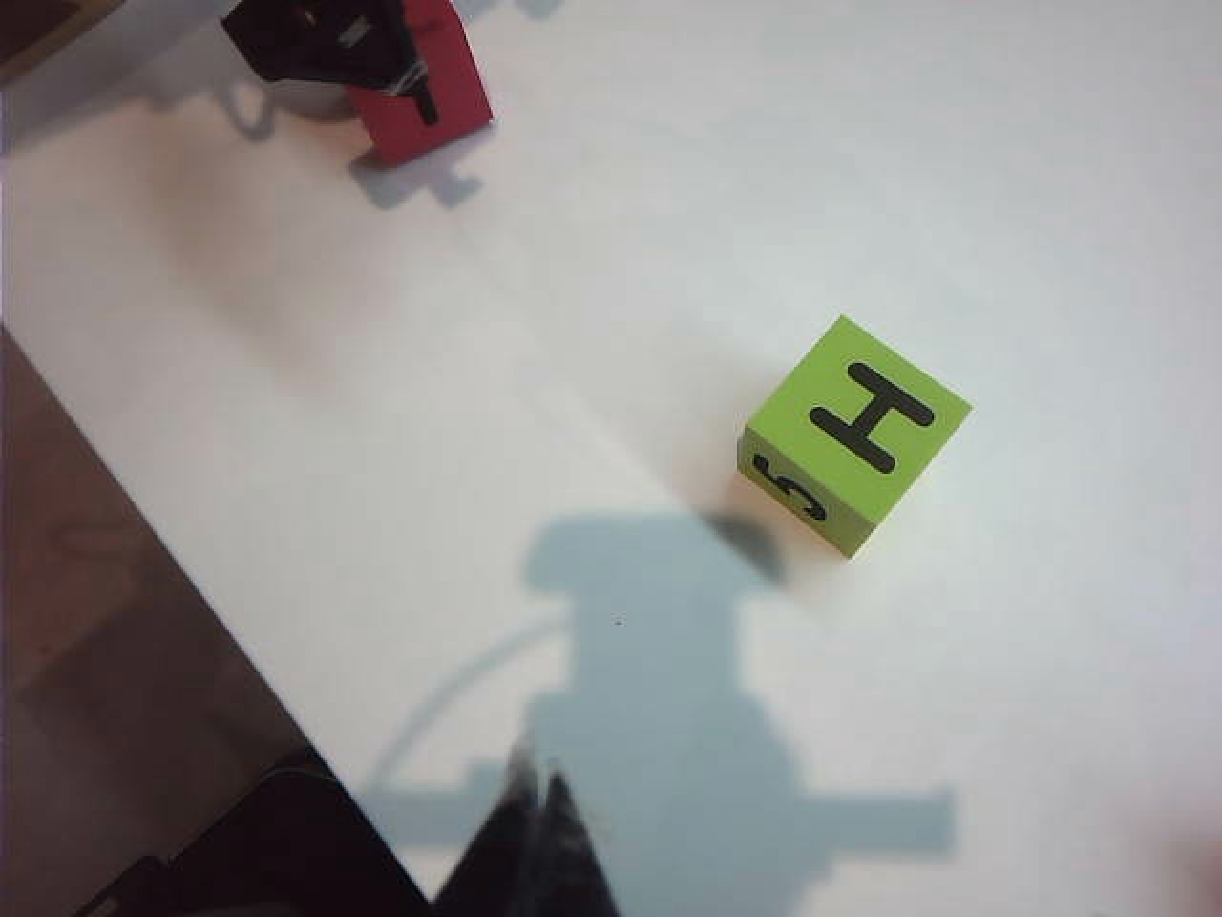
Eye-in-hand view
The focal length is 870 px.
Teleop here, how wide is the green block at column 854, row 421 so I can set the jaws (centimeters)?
My estimate is 5 cm.

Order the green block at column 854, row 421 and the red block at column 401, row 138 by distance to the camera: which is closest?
The green block is the nearer one.

